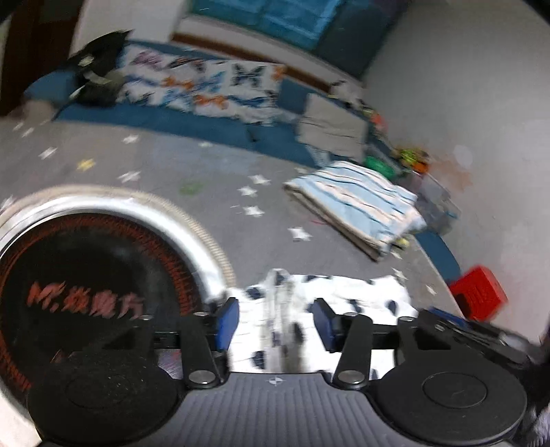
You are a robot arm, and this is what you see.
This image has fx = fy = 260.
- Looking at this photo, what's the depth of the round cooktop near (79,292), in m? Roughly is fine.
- The camera is 0.17 m from the round cooktop near (79,292).
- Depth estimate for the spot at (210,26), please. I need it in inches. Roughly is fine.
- Roughly 64 in.
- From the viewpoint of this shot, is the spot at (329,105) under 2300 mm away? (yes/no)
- yes
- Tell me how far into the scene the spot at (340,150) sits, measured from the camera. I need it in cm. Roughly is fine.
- About 187 cm from the camera.
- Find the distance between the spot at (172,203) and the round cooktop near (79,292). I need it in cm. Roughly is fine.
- 16 cm
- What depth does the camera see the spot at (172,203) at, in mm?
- Somewhere near 295 mm.
